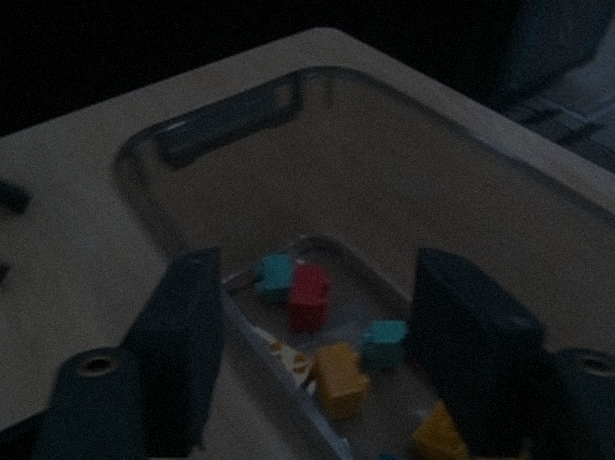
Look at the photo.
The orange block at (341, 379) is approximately 2.8 centimeters in width.
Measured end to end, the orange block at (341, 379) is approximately 4.2 centimeters.
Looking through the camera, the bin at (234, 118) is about 27.4 centimeters away.
